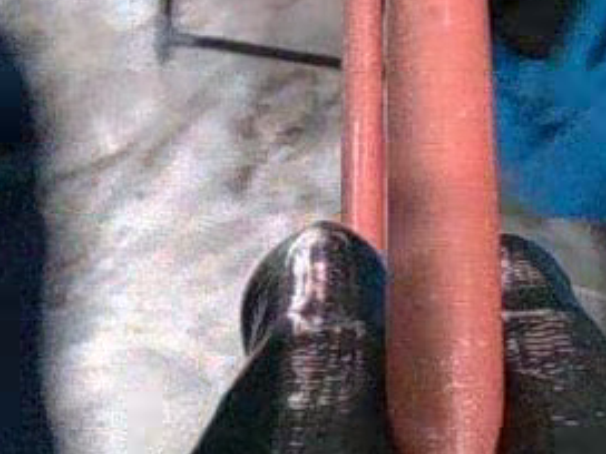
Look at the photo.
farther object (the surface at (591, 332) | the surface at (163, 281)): surface at (163, 281)
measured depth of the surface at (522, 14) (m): 0.818
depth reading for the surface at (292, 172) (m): 1.185
